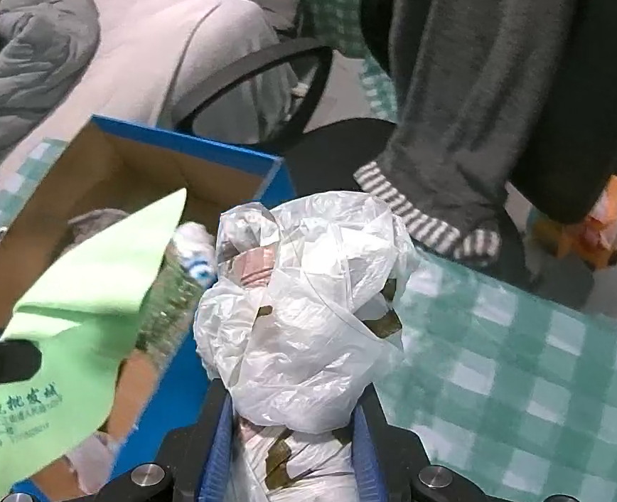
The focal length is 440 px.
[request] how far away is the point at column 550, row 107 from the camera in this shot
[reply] 45.9 cm
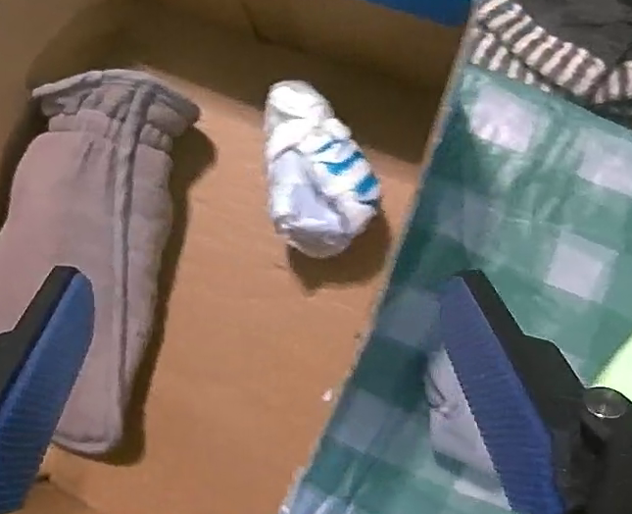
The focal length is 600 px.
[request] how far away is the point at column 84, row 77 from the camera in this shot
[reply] 28.8 cm
